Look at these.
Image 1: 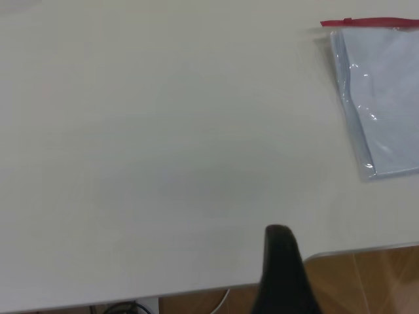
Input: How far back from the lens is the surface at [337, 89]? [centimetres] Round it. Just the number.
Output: 55
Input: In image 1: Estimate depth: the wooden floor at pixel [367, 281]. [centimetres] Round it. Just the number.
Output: 121
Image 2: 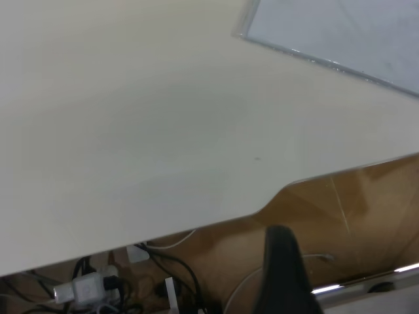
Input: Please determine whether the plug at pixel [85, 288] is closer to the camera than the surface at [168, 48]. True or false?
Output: false
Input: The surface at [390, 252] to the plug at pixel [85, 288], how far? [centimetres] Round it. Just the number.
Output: 89
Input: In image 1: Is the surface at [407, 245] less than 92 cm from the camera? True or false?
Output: true
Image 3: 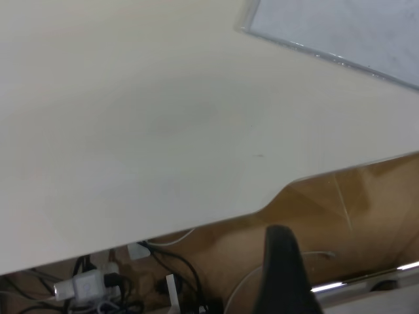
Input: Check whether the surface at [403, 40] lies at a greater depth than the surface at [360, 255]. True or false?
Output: false
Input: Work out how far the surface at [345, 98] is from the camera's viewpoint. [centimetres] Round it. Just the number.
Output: 47
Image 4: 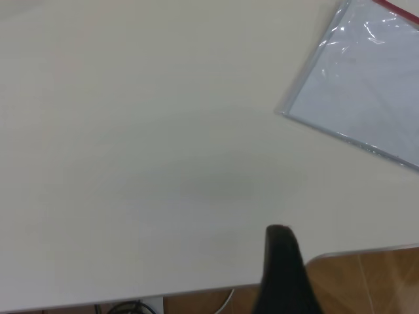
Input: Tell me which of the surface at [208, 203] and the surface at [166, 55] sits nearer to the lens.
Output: surface at [208, 203]
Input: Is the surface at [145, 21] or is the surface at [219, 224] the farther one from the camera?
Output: surface at [145, 21]
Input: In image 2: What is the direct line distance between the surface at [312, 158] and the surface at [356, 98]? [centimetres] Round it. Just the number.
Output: 9
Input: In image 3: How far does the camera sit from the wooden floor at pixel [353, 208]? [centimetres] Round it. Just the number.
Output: 124
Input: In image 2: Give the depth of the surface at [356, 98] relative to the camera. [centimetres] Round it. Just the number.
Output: 48
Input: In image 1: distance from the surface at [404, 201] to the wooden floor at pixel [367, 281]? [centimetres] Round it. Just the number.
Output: 82
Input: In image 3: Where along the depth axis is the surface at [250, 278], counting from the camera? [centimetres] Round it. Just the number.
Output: 121
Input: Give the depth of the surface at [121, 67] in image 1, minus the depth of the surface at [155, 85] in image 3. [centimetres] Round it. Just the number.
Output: 10
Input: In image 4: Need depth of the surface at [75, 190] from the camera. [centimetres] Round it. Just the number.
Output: 50
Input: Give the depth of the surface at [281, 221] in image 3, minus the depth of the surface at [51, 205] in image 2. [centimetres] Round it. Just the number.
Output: 78
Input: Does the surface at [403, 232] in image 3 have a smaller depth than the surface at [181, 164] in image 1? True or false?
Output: false
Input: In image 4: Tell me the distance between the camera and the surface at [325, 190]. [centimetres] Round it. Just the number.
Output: 49
